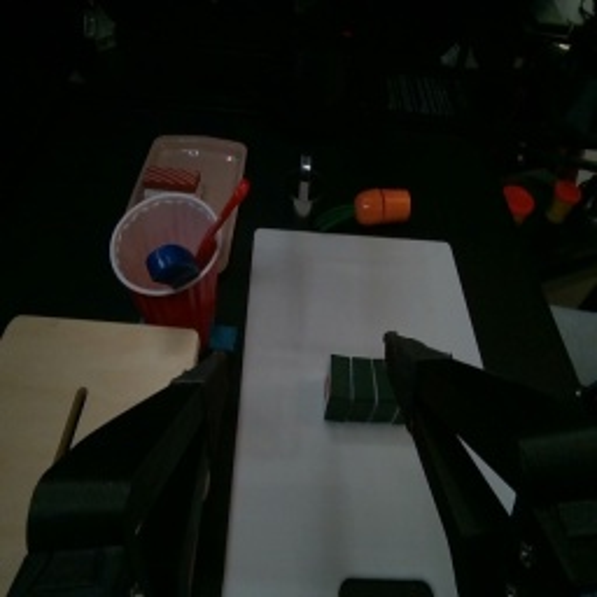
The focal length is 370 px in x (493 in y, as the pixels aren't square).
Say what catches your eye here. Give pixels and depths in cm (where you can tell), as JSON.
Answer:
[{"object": "small dark block", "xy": [357, 390], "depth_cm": 34.4}, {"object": "white rectangular cutting mat", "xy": [350, 269]}, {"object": "pale wooden board", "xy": [106, 376]}]

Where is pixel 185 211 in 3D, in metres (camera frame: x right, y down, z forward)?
(-0.121, -0.071, 0.385)

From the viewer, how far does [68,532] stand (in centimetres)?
6.8

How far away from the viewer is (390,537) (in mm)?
320

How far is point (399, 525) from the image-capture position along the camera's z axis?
0.325m

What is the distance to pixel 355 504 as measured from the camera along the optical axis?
0.331 metres

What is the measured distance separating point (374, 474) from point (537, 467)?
292mm

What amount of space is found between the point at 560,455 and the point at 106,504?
89 mm

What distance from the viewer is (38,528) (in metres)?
0.068

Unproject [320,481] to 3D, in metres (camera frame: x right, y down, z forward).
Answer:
(0.019, 0.126, 0.340)

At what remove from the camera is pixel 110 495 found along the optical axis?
70 mm

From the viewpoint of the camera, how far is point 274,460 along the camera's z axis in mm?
347

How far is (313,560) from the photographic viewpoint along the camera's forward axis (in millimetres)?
307
